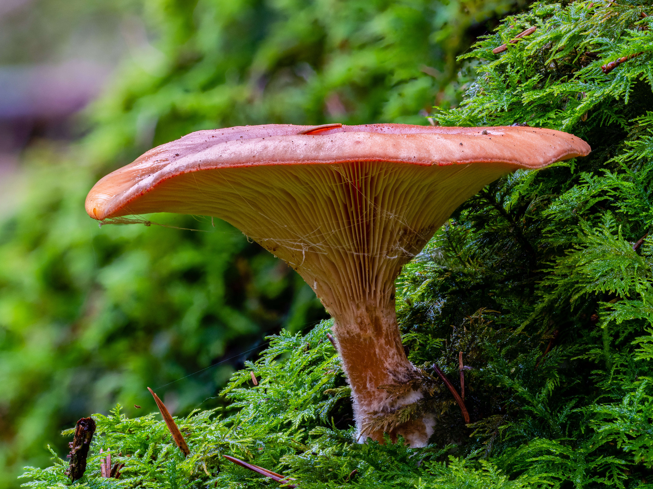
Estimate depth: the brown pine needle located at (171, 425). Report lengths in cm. The depth is 9.8 cm.
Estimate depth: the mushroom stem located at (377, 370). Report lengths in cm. The depth is 9.3 cm.
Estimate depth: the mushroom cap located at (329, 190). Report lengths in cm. The depth is 8.1 cm.
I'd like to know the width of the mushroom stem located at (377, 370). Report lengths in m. My estimate is 0.011 m.
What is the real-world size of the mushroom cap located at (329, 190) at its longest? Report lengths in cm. It's about 7.6 cm long.
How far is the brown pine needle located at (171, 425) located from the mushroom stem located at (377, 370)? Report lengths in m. Looks like 0.039 m.
